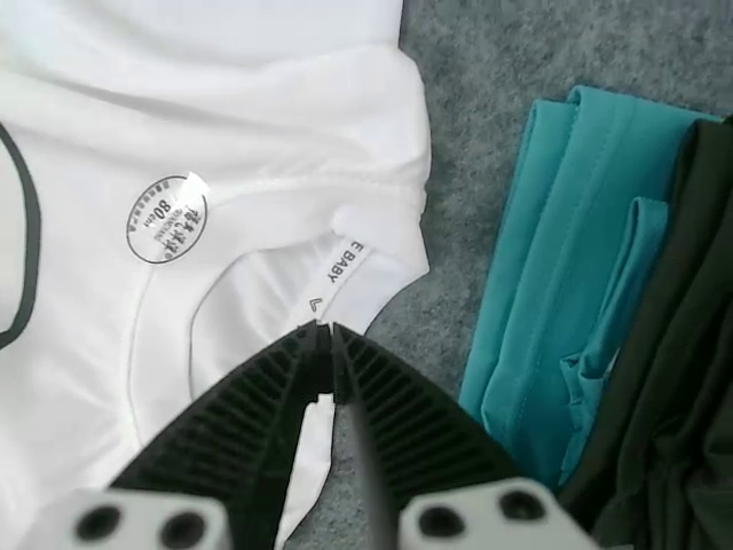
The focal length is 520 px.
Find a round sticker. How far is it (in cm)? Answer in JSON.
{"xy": [166, 217], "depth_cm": 16.6}
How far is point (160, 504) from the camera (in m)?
0.074
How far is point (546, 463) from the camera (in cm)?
19.6
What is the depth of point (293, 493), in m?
0.204
